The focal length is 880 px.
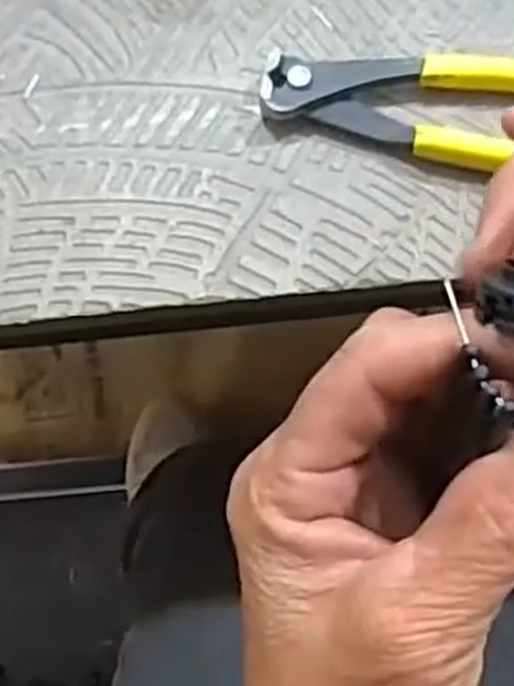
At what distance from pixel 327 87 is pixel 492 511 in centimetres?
21.1

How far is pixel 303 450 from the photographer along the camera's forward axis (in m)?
0.183

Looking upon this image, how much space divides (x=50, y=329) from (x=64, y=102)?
9.5cm

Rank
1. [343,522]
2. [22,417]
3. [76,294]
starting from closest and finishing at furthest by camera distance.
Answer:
[343,522]
[76,294]
[22,417]

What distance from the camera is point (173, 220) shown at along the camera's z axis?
1.090ft

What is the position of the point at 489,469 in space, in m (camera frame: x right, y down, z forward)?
(0.044, 0.024, 0.167)

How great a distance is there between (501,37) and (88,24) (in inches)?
6.77

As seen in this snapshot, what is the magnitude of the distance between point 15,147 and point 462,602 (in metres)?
0.258

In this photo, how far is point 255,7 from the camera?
1.175 ft

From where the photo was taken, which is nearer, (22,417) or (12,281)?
(12,281)

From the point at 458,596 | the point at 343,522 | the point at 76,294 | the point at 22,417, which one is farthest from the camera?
the point at 22,417

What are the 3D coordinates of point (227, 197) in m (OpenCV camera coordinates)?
(-0.011, -0.056, 0.333)

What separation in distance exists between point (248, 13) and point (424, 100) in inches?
3.31

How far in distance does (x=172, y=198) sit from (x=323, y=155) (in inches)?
2.39

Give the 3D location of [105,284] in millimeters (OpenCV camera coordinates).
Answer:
(-56, -22, 326)

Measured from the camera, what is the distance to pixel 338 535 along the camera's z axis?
183 mm

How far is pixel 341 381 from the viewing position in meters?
0.178

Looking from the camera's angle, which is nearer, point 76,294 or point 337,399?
point 337,399

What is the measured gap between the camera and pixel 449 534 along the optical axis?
0.551 feet

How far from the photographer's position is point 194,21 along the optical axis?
1.175 ft

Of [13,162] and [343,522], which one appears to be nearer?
[343,522]

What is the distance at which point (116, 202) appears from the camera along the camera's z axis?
337 mm

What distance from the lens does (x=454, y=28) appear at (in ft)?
1.148
